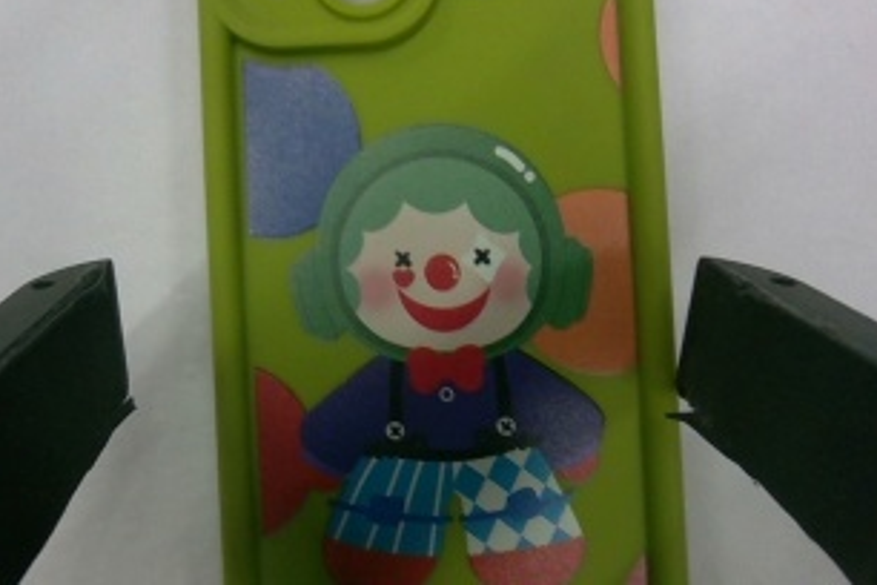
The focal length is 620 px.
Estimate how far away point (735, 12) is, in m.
0.116
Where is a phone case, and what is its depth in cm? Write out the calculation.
Pixel: (442, 316)
Edge pixels: (210, 249), (665, 229)
Span in pixels = √((665 − 210)² + (249 − 229)²) = 455 px
True span ≈ 7.7 cm
Distance = focal length × true span ÷ span in pixels = 620 × 7.7 ÷ 455 = 10.5 cm
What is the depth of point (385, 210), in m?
0.106
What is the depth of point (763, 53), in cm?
11.6
